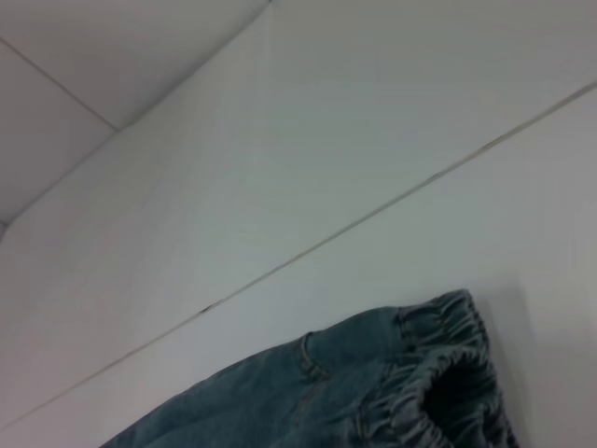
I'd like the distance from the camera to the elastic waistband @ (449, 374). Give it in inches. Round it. 11 in
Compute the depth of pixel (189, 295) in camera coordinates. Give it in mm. 576 mm
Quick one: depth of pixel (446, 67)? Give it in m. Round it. 0.50 m
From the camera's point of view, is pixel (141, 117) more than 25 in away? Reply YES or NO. YES
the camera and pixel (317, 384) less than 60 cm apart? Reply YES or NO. YES
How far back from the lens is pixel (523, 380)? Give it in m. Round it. 0.30 m
